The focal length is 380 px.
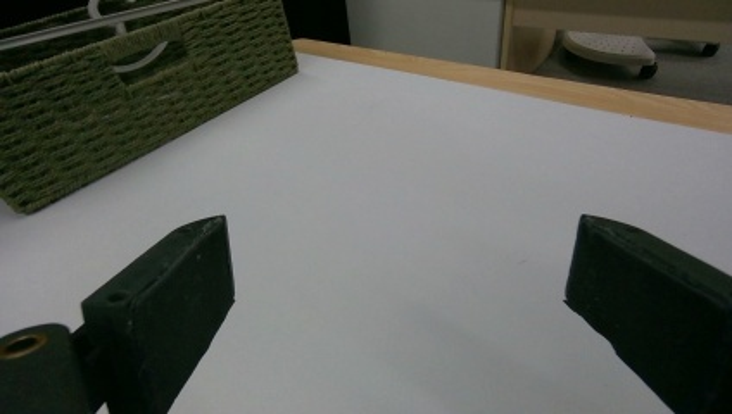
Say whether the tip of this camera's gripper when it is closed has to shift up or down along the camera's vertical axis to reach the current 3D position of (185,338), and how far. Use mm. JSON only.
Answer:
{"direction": "down", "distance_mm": 20}

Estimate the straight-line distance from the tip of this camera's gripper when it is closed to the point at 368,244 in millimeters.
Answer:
173

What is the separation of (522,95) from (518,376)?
0.32 meters

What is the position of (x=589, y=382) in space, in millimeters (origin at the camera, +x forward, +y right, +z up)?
(190, 115, -90)

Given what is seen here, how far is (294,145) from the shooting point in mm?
404

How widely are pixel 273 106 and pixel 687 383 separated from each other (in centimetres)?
48.0

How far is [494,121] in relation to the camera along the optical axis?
1.265 feet

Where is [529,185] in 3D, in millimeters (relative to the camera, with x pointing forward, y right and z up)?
(307, 134, 18)

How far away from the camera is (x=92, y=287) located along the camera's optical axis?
0.29 metres

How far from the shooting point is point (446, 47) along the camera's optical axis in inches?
60.56

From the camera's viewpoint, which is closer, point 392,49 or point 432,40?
point 432,40

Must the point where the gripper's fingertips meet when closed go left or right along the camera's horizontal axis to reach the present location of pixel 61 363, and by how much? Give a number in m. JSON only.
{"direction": "left", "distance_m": 0.052}

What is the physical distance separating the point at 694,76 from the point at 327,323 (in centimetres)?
195.0

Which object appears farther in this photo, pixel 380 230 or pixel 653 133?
pixel 653 133

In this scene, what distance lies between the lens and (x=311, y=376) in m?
0.21

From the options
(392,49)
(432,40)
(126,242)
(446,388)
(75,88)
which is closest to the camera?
(446,388)

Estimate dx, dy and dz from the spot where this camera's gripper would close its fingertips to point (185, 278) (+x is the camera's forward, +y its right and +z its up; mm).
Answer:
(-38, -44, -8)

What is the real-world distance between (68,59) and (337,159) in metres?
0.27

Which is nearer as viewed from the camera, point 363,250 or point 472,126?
point 363,250

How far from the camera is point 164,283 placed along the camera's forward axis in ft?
0.22

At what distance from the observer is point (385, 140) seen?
0.39m

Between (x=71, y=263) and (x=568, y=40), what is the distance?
6.405 ft

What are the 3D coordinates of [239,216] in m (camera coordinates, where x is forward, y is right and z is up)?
(0.329, -0.111, -0.008)

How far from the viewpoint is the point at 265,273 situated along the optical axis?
0.28 meters

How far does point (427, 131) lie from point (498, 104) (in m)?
0.09

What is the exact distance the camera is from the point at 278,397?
207mm

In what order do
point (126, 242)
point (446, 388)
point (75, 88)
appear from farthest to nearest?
1. point (75, 88)
2. point (126, 242)
3. point (446, 388)
